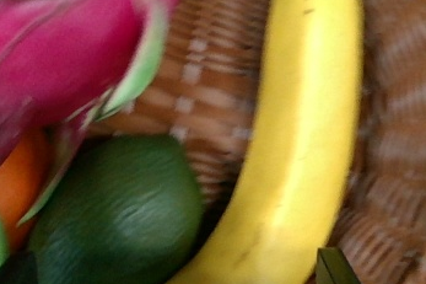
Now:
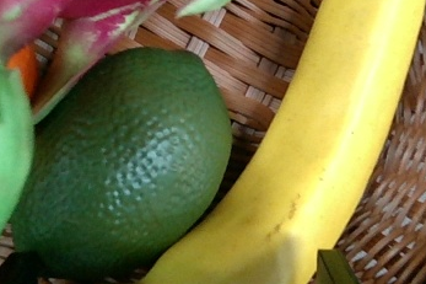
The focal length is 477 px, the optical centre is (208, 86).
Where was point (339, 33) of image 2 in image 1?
[278, 72]
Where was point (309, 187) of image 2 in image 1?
[271, 214]
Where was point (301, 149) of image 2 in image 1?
[261, 182]
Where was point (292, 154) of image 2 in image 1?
[254, 187]
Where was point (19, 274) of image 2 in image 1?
on the gripper
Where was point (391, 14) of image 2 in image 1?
[317, 43]
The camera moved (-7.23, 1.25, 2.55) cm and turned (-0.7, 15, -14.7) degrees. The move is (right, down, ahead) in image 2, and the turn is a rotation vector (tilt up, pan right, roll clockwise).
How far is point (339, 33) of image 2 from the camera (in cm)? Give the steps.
In image 1: (278, 72)
Lens distortion: small
With the camera's turn undone = (278, 72) rotated by (0.7, -15, 14.7) degrees = (156, 68)
Parallax in x = 156 - 339 = -183 px
Pixels from centre = 156 - 208 = -52 px
Depth = (focal length · move right - pixels from centre · move ahead) / parallax = (477 · (-7.23) - (-52) · 2.55) / (-183) = (-3448.71 - (-132.6)) / (-183) = -3316.11 / (-183) = 18.1 cm
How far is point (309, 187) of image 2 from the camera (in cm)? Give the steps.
In image 1: (271, 214)
Lens distortion: small
With the camera's turn undone = (271, 214) rotated by (0.7, -15, 14.7) degrees = (113, 205)
Parallax in x = 113 - 309 = -196 px
Pixels from centre = 113 - 208 = -95 px
Depth = (focal length · move right - pixels from centre · move ahead) / parallax = (477 · (-7.23) - (-95) · 2.55) / (-196) = (-3448.71 - (-242.25)) / (-196) = -3206.46 / (-196) = 16.4 cm
